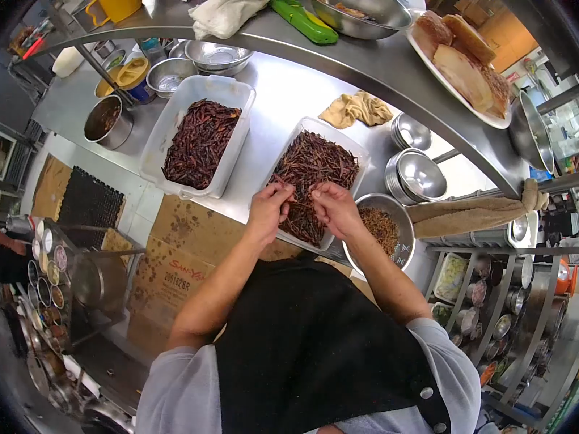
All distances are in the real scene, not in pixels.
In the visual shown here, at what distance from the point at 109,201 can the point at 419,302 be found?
2.26 m

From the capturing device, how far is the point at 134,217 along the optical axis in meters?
1.54

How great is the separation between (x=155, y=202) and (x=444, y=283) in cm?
229.9

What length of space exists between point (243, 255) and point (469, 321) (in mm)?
1488

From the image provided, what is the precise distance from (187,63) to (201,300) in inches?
30.92

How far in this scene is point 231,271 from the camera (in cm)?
41.1

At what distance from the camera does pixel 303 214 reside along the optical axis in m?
0.66

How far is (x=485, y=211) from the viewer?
34.1 centimetres

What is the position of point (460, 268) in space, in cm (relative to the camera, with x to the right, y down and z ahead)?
(128.6, 39.1, 127.5)

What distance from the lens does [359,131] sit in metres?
0.73

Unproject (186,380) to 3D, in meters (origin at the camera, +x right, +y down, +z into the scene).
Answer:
(-0.129, 0.203, 0.199)

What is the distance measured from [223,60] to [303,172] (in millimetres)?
526

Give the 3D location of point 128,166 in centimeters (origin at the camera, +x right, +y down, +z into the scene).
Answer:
(-70.1, -21.8, 76.6)

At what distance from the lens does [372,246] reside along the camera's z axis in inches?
17.49

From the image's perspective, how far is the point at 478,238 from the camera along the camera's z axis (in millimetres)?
1000

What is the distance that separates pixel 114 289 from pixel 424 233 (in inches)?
83.35

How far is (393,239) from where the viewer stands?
0.66 metres

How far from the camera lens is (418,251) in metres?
1.68
